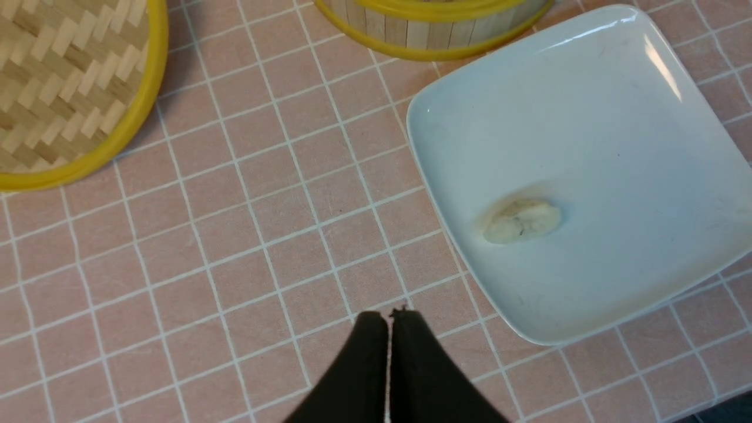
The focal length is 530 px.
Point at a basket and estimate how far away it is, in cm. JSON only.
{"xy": [82, 46], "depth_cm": 44.2}
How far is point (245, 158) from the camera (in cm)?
44.5
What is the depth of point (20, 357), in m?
0.412
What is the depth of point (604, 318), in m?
0.404
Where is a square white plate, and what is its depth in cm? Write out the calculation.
Location: (573, 122)
Edge pixels: (519, 41), (653, 305)
Apparent span = sqrt((653 - 519)**2 + (305 - 41)**2) = 296 px
Real span ~ 23.6 cm
Depth = focal length * real span / apparent span = 530 * 23.6 / 296 = 42.3 cm
